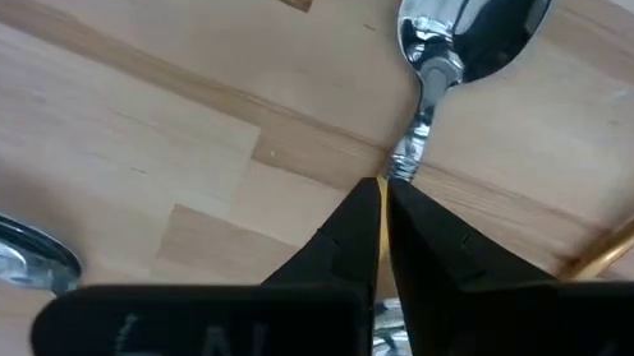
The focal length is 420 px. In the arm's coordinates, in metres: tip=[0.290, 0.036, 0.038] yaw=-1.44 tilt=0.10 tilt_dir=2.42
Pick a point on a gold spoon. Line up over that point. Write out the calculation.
Gold spoon: pixel (624, 239)
Where the gripper would land: (389, 128)
Gap right in the image ≈ 0.096 m
Gap up in the image ≈ -0.047 m
Image right, in the arm's axes = (cos(yaw), sin(yaw)) = (cos(-1.44), sin(-1.44)) = (0.130, -0.991)
Image up, in the arm's axes = (-sin(yaw), cos(yaw)) = (0.991, 0.130)
Move = gap right × image right + gap up × image up = 0.096 × (0.130, -0.991) + (-0.047) × (0.991, 0.130) = (-0.034, -0.101) m
Goal = tip + move = (0.290, 0.036) + (-0.034, -0.101) = (0.256, -0.065) m
Length of the move = √((-0.034)² + (-0.101)²) = 0.107 m
Lined up already (within 0.02 m)? 0.107 ≥ 0.02, so no
